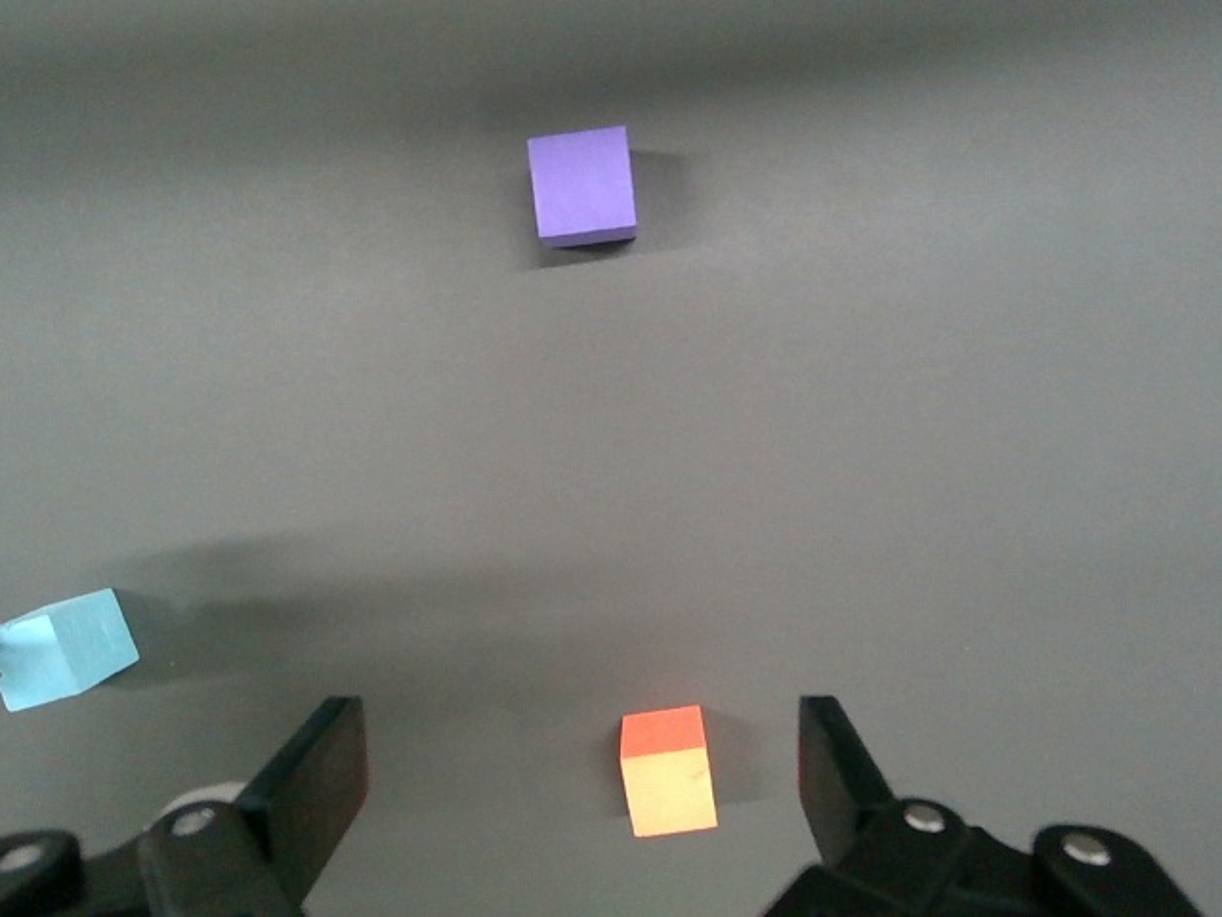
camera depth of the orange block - 51.5 centimetres
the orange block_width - 6.4 centimetres
